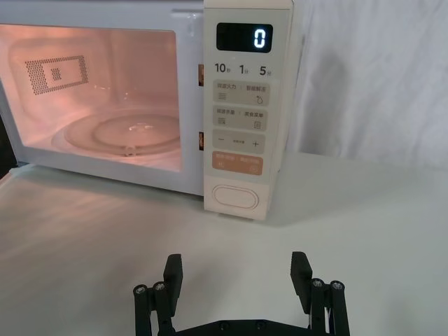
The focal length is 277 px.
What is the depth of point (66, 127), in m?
0.512
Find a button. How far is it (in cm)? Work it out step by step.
Position in the image: (236, 198)
Edges: (212, 192), (257, 200)
Span in pixels = sqrt((257 - 212)**2 + (200 - 192)**2) = 46 px
True span ~ 5.7 cm
Depth = focal length * true span / span in pixels = 277 * 5.7 / 46 = 34.3 cm
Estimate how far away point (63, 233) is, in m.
0.332
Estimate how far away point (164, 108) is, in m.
0.618
